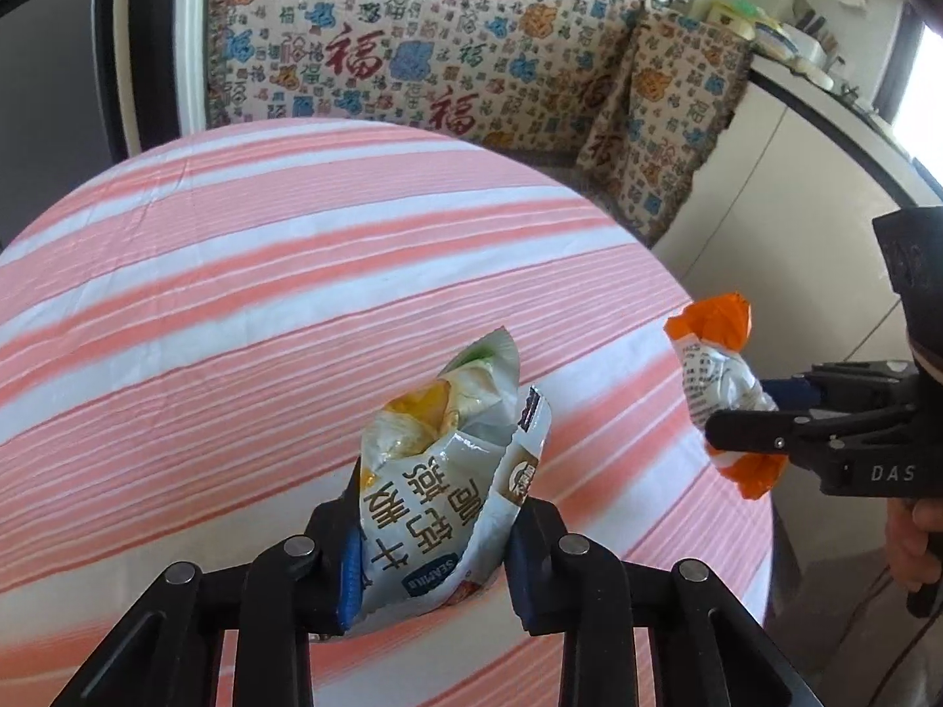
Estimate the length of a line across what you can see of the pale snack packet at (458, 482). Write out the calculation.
Physical size ≈ 4.0 cm
Endpoints: (360, 477), (528, 486)
Size in pixels = √((528 - 360)² + (486 - 477)²) = 168 px
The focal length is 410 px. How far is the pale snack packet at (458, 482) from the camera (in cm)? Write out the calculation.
Depth = focal length · physical size / size in pixels = 410 · 4.0 / 168 = 9.8 cm
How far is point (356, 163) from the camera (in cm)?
33.8
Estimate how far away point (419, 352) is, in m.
0.216
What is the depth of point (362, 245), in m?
0.263
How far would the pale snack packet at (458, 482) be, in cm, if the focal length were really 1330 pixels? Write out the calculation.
Depth = focal length · physical size / size in pixels = 1330 · 4.0 / 168 = 31.7 cm
